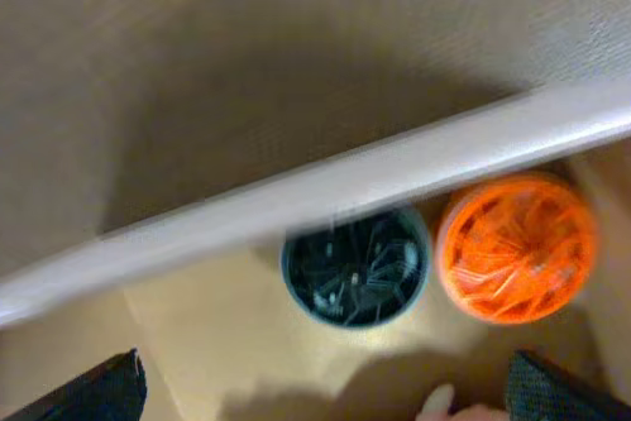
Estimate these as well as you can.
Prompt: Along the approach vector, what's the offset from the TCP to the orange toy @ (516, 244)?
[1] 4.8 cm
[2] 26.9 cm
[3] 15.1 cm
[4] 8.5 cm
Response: [1]

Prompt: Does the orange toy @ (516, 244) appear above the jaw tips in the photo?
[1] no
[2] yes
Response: [2]

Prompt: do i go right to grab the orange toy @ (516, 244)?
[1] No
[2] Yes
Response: [2]

